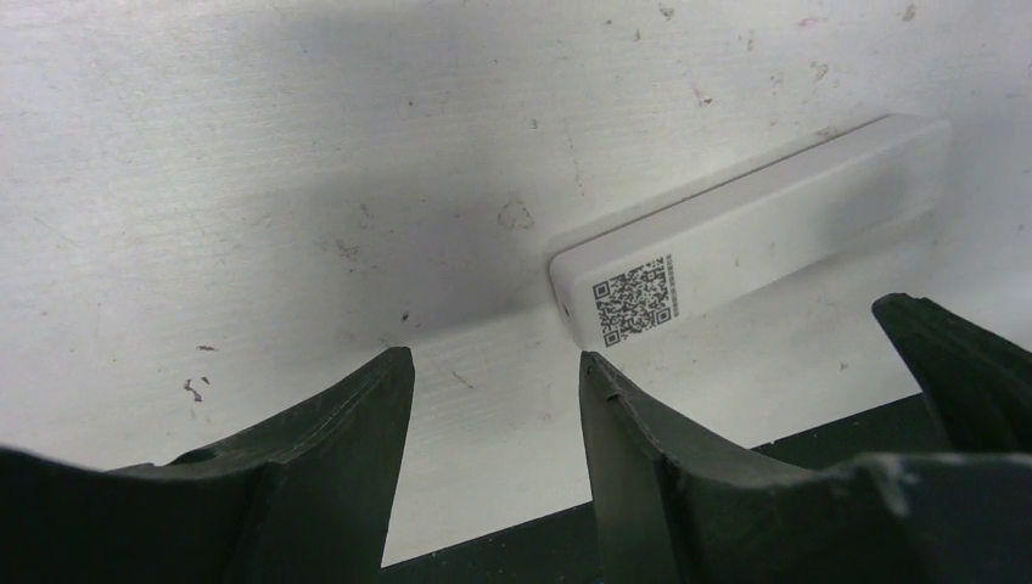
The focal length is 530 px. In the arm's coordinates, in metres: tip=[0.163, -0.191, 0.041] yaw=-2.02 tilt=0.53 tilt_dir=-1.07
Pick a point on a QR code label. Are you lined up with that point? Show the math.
QR code label: pixel (635, 297)
Spot straight below the gripper: (466, 305)
Gap right in the picture: about 0.052 m
Gap up in the picture: about 0.006 m
Picture right, in the arm's axes = (cos(yaw), sin(yaw)) = (cos(-2.02), sin(-2.02)) = (-0.434, -0.901)
Picture up, in the arm's axes = (-sin(yaw), cos(yaw)) = (0.901, -0.434)
Move = gap right * picture right + gap up * picture up = 0.052 * (-0.434, -0.901) + 0.006 * (0.901, -0.434) = (-0.017, -0.049) m
Target = tip + move = (0.163, -0.191) + (-0.017, -0.049) = (0.146, -0.240) m
Distance to move = sqrt((-0.017)^2 + (-0.049)^2) = 0.052 m
Lined up (within 0.02 m)? 0.052 >= 0.02, so no
